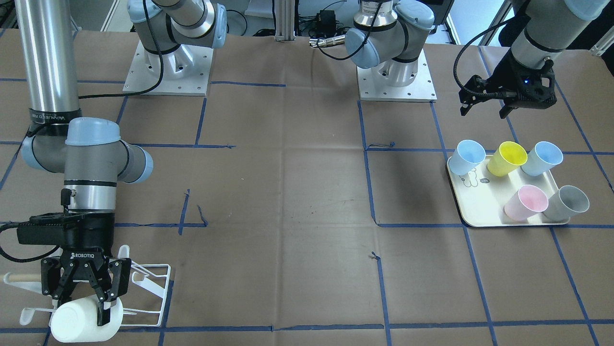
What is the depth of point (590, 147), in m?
1.035
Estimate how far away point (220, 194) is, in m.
0.894
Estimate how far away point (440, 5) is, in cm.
205.7
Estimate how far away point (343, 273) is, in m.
0.800
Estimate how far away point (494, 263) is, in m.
0.833
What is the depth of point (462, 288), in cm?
79.7
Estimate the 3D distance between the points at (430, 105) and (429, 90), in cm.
5.2
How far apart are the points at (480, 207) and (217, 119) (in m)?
0.792
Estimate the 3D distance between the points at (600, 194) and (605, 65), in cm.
59.8
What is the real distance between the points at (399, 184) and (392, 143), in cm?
13.7
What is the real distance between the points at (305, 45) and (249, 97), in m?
0.288
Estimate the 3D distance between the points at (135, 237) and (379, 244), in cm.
60.5
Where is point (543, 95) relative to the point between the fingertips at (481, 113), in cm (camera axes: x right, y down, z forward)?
1.2, 0.2, -18.3
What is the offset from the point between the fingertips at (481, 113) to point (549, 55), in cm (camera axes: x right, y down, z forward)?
1.0, -6.1, -19.8
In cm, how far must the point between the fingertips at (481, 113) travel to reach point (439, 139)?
25.7
